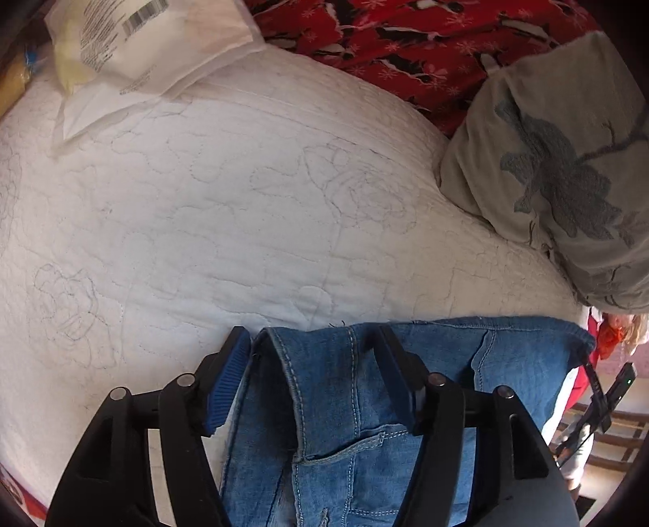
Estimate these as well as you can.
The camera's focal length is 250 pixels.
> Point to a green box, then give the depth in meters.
This image doesn't seem to have a green box in it.
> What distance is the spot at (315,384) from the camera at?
Somewhere near 0.108 m.
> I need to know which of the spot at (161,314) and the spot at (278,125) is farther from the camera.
I'd go with the spot at (278,125).
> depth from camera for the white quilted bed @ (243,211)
I'd say 0.125 m.
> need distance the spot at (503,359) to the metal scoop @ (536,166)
The camera can't see the metal scoop from here.
